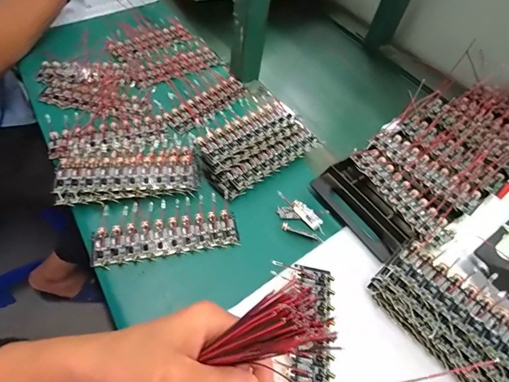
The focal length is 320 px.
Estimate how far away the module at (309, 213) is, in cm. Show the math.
Opposite edges: (293, 201), (320, 227)
True size ≈ 4.8 cm
Size in pixels = √((320 - 293)² + (227 - 201)²) = 37 px
Distance = focal length · true size / size in pixels = 320 · 4.8 / 37 = 41.5 cm
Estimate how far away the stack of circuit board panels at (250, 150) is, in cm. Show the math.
Opposite edges: (204, 176), (298, 118)
True size ≈ 15.4 cm
Size in pixels = √((298 - 204)² + (176 - 118)²) = 110 px
Distance = focal length · true size / size in pixels = 320 · 15.4 / 110 = 44.8 cm
